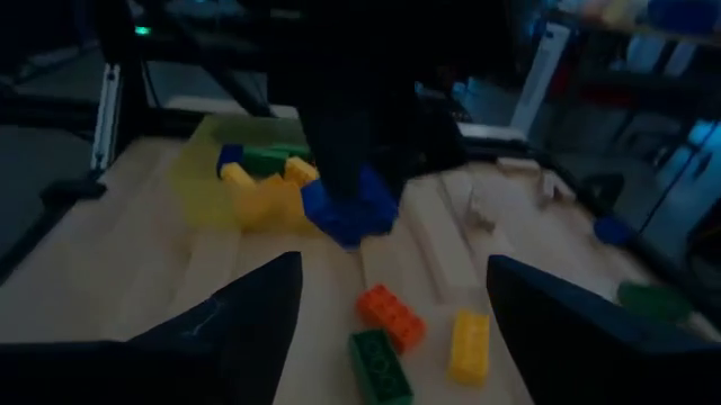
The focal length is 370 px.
Input: From the camera's angle, does the small blue block seen at (231, 151) head right if it's pushed away from the green brick seen at (384, 386)?
Output: no
Input: If the green brick seen at (384, 386) were moved to exactly where the small blue block seen at (231, 151) is, would it look smaller in the photo?
Output: yes
Input: If the photo were flipped upside down, which of the orange brick seen at (384, 313) or the green brick seen at (384, 386) would end up nearer the top edge?
Output: the green brick
Input: Which half of the photo, right or left, would you crop off to get rid of the small blue block seen at (231, 151)?
Output: left
Input: With pixel columns counted from the left edge, is the centre column minus the yellow block seen at (469, 350)'s column positive or negative?
Output: negative
